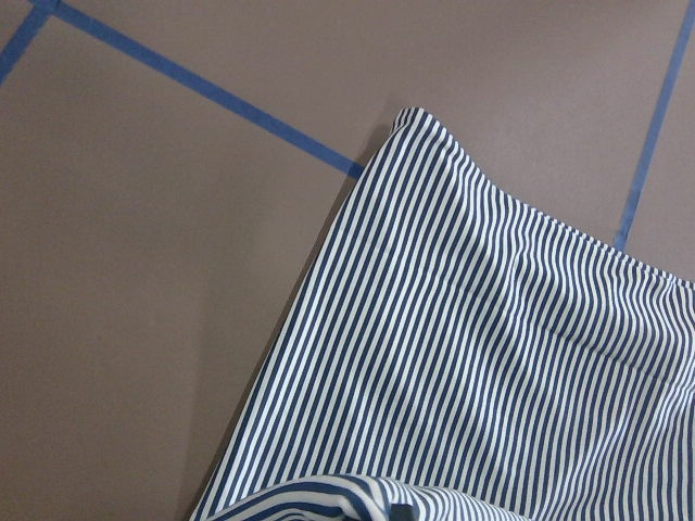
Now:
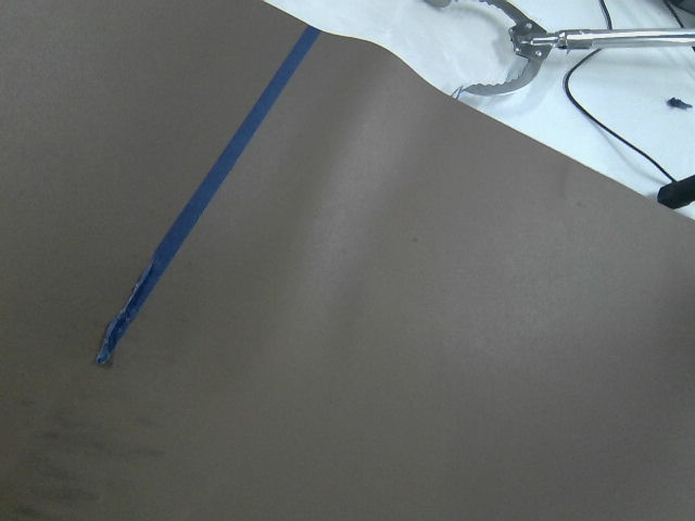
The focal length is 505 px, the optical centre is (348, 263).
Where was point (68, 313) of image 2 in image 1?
out of view
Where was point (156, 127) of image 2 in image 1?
out of view
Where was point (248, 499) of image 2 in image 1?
out of view
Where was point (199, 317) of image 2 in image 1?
out of view
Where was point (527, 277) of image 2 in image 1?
out of view
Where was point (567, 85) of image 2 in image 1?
out of view
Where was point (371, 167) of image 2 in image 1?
out of view
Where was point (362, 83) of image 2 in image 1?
out of view
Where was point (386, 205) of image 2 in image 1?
out of view
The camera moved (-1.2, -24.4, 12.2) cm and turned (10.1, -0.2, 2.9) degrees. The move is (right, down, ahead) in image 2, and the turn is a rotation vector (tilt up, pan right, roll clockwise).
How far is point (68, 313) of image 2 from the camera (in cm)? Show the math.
Same point in image 1: out of view, so can't triangulate
Depth ≈ 24.1 cm
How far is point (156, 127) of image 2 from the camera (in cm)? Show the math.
Same point in image 1: out of view, so can't triangulate
Depth ≈ 28.1 cm
